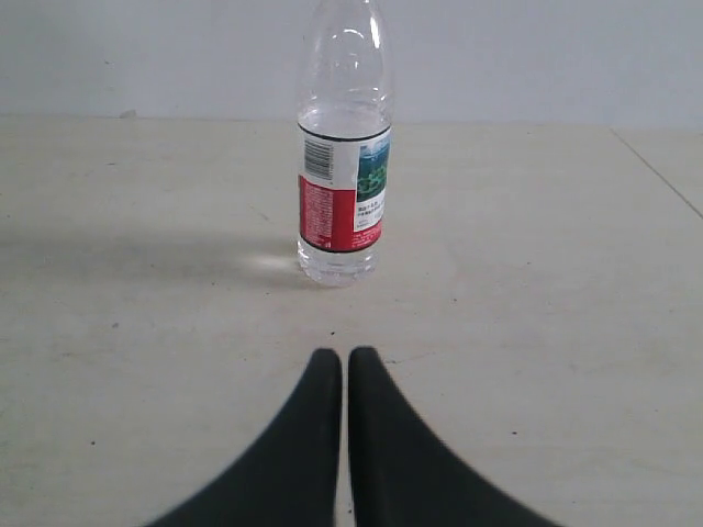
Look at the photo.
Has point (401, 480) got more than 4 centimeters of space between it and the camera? yes
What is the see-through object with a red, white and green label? It is a bottle.
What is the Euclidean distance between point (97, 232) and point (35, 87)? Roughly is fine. About 28 centimeters apart.
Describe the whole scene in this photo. A clear bottle with a red and white label stands upright on a pale, lightly speckled surface. The dark tips of a gripper reach in from the bottom of the view, and a plain, light-coloured wall or panel is behind. The rest of the surface is mostly bare.
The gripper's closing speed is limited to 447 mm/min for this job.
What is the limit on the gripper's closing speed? 447 mm/min
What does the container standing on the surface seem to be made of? It seems to be made of clear plastic.
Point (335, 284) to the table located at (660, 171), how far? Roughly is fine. Close to 41 centimeters.
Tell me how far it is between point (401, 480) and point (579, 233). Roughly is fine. 47 centimeters
